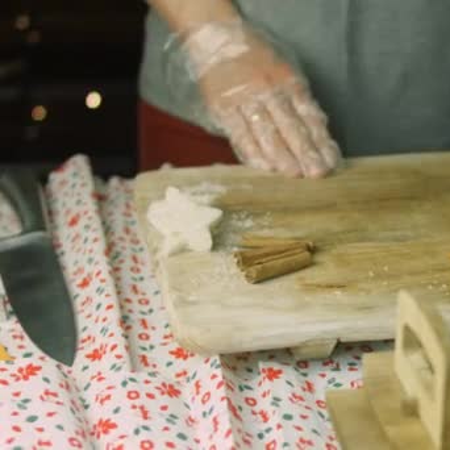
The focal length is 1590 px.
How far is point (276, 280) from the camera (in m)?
1.14
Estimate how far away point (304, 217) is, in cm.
124.8
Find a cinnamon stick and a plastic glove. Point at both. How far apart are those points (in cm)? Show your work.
Cinnamon stick: at (267, 253), depth ≈ 116.1 cm
Plastic glove: at (259, 101), depth ≈ 135.0 cm
Gap across the image ≈ 12.7 cm
Depth gap = 135.0 - 116.1 = 18.9 cm
Distance = √(gap across the image² + depth gap²) = √(12.7² + 18.9²) = 22.8 cm
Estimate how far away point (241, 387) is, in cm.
107.6
